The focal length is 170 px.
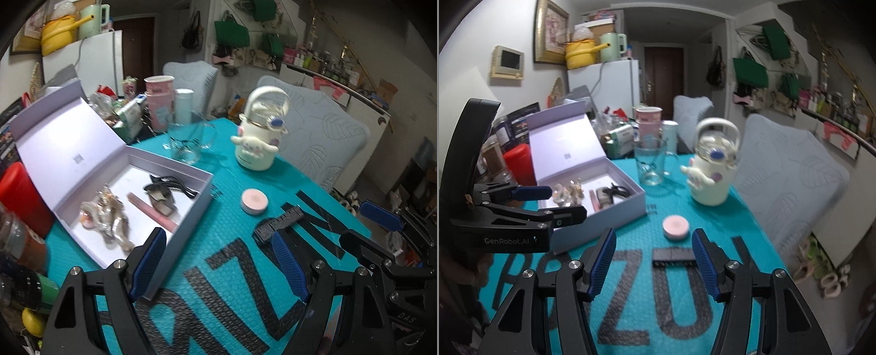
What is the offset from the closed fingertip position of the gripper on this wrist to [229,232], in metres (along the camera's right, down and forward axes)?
(0.019, 0.046, 0.146)

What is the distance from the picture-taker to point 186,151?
358 millimetres

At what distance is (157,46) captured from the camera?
8.210ft

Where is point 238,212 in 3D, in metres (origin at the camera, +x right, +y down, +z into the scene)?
(0.039, 0.051, 0.307)

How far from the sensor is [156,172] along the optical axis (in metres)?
0.346

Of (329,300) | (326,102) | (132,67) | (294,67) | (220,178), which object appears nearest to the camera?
(329,300)

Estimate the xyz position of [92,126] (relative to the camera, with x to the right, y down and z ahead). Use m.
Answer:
(-0.289, -0.135, 0.292)

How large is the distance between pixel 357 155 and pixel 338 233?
1.334 meters

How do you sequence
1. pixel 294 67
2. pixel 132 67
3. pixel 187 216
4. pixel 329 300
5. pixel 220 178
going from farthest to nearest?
pixel 132 67 > pixel 294 67 > pixel 220 178 > pixel 187 216 > pixel 329 300

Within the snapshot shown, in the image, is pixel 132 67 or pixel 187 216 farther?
pixel 132 67

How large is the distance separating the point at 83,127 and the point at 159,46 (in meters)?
3.602

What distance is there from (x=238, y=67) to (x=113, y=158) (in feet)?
7.275

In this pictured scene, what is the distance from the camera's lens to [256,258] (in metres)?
0.245

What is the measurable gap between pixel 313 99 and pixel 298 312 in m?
0.608

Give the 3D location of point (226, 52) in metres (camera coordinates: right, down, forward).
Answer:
(0.108, -1.560, 1.526)

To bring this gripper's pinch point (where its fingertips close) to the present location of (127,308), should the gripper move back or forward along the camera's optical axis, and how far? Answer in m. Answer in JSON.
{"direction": "back", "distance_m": 0.087}

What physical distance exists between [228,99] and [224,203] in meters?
2.188

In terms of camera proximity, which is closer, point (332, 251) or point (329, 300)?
point (329, 300)

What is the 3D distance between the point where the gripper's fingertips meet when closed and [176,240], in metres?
0.113

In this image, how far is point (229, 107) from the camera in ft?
6.863

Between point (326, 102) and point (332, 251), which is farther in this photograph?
point (326, 102)

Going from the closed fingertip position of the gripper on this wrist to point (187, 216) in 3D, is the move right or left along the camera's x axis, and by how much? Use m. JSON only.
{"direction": "left", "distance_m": 0.043}

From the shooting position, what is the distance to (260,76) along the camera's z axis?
189.5 centimetres

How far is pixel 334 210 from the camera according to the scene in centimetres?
32.3

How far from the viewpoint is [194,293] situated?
19.8 centimetres

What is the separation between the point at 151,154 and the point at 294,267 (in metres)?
0.321

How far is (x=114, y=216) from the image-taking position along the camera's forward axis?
0.755 ft
